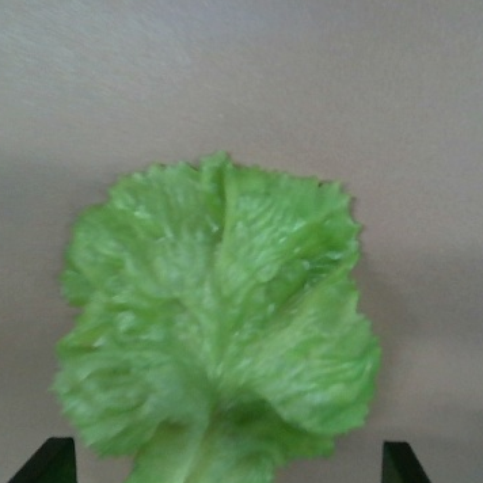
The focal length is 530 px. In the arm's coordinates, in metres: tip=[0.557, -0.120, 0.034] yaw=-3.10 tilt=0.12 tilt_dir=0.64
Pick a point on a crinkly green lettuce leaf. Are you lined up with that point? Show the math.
Crinkly green lettuce leaf: pixel (220, 350)
Going straight down, the gripper lands at: (245, 409)
Offset right in the picture ≈ -0.009 m
Offset up in the picture ≈ 0.021 m
Picture right, in the arm's axes = (cos(yaw), sin(yaw)) = (cos(-3.10), sin(-3.10)) = (-0.999, -0.042)
Picture up, in the arm's axes = (-sin(yaw), cos(yaw)) = (0.042, -0.999)
Move = offset right · picture right + offset up · picture up = -0.009 · (-0.999, -0.042) + 0.021 · (0.042, -0.999) = (0.010, -0.021) m
Target = tip + move = (0.557, -0.120) + (0.010, -0.021) = (0.567, -0.141) m
Length of the move = √(0.010² + (-0.021)²) = 0.023 m
Lined up (within 0.02 m)? 0.023 ≥ 0.02, so no
